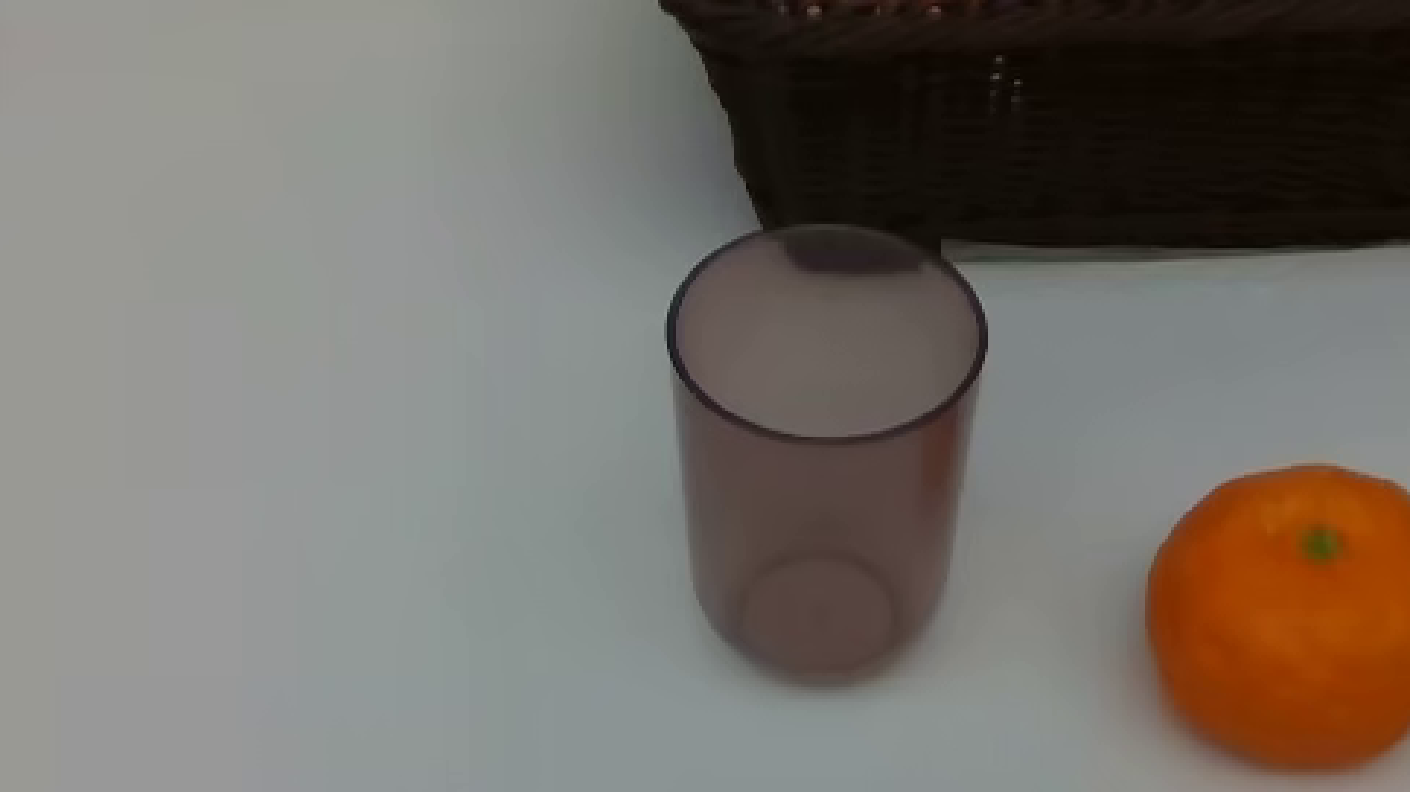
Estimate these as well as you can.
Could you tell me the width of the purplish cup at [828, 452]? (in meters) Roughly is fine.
0.06 meters

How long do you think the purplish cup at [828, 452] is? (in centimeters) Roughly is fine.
11 centimeters

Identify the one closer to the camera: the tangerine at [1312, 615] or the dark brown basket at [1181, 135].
The tangerine

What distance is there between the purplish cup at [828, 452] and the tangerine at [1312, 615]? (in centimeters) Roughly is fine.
12 centimeters

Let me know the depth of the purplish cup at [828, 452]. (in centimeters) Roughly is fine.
37 centimeters

